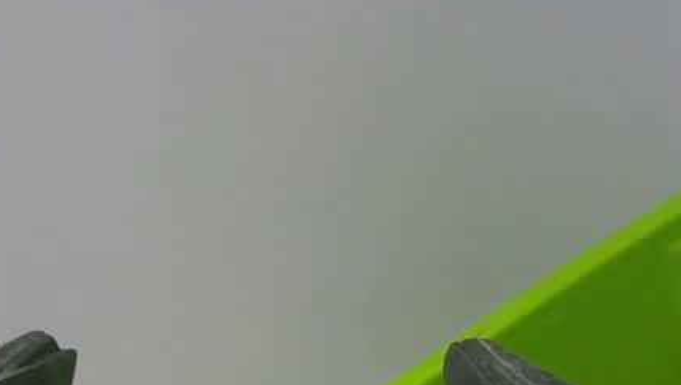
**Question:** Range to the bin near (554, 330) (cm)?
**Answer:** 46.1 cm.

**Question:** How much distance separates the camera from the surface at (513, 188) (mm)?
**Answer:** 576 mm.

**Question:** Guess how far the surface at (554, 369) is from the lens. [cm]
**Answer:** 46.8 cm.

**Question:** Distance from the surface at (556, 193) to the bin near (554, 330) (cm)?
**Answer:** 16.3 cm.

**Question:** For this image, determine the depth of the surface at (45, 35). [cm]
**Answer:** 41.4 cm.

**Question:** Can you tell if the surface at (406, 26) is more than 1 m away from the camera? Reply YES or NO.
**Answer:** NO.

